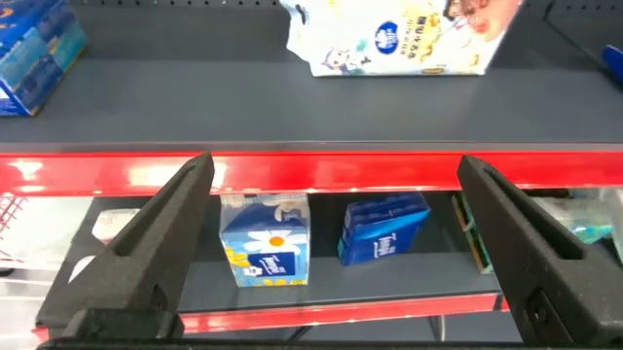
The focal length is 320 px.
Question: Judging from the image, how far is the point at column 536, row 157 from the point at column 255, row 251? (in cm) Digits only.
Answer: 40.3

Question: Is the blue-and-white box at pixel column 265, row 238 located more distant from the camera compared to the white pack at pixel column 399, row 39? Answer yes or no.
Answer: Yes

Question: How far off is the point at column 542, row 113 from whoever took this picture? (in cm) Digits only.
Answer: 35.1

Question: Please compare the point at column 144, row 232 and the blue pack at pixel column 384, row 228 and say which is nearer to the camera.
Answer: point at column 144, row 232

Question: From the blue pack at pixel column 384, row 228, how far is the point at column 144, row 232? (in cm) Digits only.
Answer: 53.5

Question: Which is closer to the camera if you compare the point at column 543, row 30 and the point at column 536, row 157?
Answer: point at column 536, row 157

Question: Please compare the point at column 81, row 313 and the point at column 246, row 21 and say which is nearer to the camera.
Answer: point at column 81, row 313

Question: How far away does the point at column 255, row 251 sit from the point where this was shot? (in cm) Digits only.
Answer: 52.6

